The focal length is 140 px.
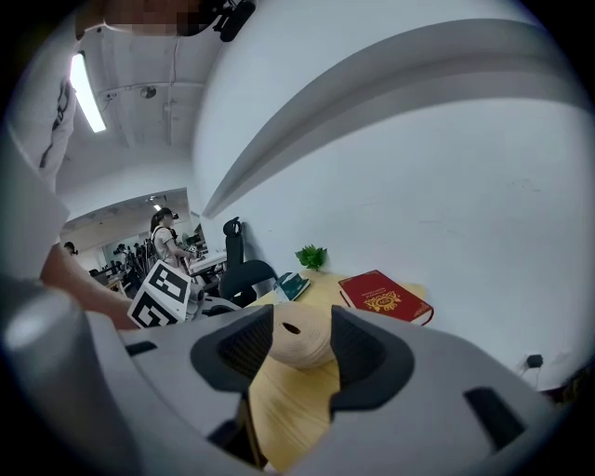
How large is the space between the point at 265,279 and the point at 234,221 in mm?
617

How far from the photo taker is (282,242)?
967 mm

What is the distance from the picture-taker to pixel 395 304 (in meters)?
0.322

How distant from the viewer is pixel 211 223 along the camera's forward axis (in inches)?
106.56

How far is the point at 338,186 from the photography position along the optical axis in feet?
1.846

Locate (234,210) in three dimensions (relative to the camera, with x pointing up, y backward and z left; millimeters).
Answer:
(314, -1499, 734)

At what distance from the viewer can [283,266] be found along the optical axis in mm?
1050

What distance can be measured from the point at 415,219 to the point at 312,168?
48.3cm

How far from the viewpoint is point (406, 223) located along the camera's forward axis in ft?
1.354

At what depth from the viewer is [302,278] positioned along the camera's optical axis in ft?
2.158

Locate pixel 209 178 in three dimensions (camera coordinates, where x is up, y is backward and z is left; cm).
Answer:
(70.4, -143.3, 106.6)

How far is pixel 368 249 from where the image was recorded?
540 millimetres

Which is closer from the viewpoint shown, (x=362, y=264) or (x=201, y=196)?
(x=362, y=264)

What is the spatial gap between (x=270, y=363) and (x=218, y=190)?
1558 mm

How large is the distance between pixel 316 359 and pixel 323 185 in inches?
24.62

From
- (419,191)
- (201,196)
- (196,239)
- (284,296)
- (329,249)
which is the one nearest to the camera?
(419,191)

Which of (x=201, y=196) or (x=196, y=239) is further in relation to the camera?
(x=196, y=239)

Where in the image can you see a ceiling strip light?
(85, 94)
